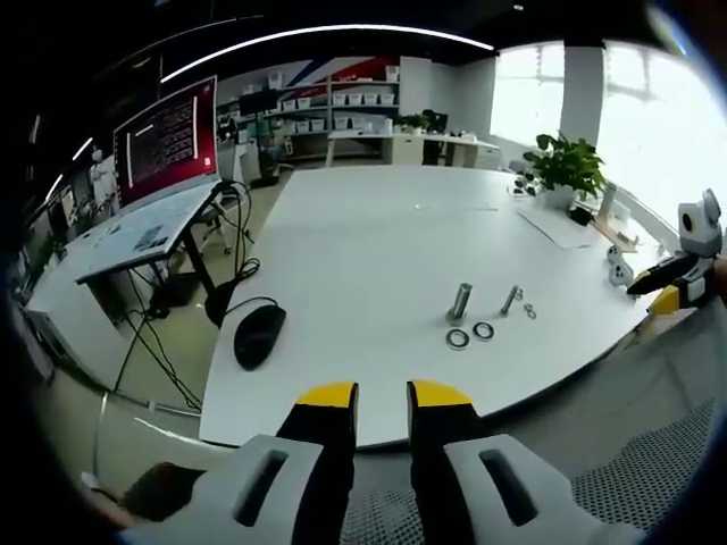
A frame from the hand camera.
So which is further, the spot at pixel (450, 137) or the spot at pixel (233, 291)?
Answer: the spot at pixel (450, 137)
Check whether the distance from the camera to the spot at pixel (506, 242) exceeds 100 cm. Reply YES or NO.
Answer: NO
The spot at pixel (315, 85) or the spot at pixel (315, 285), farther from camera?
Answer: the spot at pixel (315, 85)
What's the distance to the spot at pixel (546, 441) from the camera position (cm)?
Answer: 19.6 cm
At what distance from the camera does the spot at pixel (290, 351) appear (cm)?
Answer: 31.3 cm
